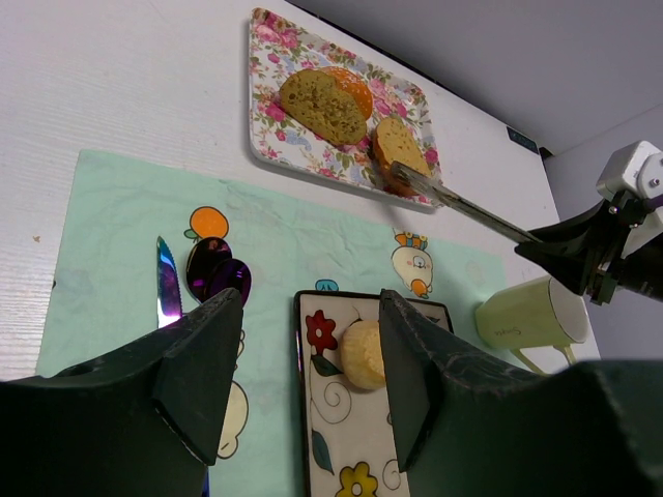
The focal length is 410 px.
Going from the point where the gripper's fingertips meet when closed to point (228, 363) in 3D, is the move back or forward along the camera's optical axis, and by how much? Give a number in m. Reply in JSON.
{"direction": "back", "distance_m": 0.022}

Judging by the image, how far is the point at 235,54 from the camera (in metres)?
0.46

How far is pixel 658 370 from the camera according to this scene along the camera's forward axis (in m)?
0.03

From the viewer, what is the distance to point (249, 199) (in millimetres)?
400

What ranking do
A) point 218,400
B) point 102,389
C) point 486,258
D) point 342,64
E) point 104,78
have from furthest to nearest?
1. point 486,258
2. point 342,64
3. point 104,78
4. point 218,400
5. point 102,389

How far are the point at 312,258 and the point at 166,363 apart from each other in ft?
1.11

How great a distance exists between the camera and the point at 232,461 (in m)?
0.31

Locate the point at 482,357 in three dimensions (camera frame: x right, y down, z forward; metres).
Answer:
(0.032, 0.022, 0.083)

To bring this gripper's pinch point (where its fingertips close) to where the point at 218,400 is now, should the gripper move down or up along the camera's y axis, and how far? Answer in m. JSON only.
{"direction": "down", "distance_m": 0.025}

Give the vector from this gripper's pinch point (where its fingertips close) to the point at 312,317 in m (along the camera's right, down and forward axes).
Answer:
(-0.005, 0.044, 0.229)

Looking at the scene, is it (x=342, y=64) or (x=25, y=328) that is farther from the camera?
(x=342, y=64)

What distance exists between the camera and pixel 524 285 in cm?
48.5

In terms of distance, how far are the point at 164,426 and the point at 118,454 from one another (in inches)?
0.59

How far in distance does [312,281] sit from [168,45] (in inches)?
11.01

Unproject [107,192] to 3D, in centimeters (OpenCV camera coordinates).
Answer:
(-17.4, -4.9, 32.5)

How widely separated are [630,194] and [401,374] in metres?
0.28

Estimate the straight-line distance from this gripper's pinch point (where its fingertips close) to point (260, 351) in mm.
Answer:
221

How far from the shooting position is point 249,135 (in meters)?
0.42

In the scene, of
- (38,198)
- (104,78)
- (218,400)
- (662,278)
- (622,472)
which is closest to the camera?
(622,472)

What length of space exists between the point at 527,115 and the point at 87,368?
891mm

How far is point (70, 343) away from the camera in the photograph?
278 millimetres

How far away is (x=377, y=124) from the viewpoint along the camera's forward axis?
0.52 m

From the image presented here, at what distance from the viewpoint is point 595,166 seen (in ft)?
2.69

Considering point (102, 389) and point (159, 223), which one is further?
point (159, 223)

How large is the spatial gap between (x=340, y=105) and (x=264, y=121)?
0.09 metres

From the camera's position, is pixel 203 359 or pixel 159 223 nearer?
pixel 203 359

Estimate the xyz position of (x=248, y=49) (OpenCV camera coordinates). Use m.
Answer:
(-0.088, -0.236, 0.468)
